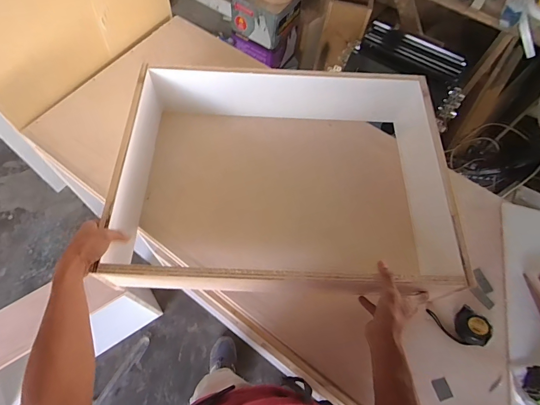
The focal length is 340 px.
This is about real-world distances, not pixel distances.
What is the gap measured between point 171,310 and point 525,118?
1783 mm

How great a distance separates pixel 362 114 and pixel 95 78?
753 mm

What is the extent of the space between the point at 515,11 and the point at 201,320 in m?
1.568

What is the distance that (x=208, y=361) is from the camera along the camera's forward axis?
134.8cm

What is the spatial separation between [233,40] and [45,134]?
959mm

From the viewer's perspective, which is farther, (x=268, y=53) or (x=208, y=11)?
(x=208, y=11)

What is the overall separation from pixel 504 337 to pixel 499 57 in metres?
1.214

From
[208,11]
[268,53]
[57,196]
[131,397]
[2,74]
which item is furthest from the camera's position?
[208,11]

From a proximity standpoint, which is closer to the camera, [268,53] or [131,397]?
[131,397]

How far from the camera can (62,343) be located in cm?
43.4

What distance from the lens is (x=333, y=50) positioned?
1509mm

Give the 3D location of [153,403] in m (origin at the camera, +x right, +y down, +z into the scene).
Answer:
(-0.448, 0.770, 1.279)

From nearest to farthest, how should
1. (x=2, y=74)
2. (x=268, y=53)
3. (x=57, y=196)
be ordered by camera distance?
1. (x=2, y=74)
2. (x=268, y=53)
3. (x=57, y=196)

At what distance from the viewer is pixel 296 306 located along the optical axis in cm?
70.1

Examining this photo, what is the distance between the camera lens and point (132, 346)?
136.2cm

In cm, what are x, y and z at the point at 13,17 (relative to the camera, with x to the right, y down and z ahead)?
(-54.9, -39.6, 70.2)

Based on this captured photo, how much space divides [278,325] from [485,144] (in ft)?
5.283

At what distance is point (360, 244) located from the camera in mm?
850

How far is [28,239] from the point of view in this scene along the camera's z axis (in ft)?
5.000

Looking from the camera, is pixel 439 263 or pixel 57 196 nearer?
pixel 439 263

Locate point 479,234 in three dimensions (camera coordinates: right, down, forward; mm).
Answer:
(468, 72, 779)

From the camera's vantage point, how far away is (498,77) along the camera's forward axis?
1497mm

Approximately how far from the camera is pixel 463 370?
0.668 m
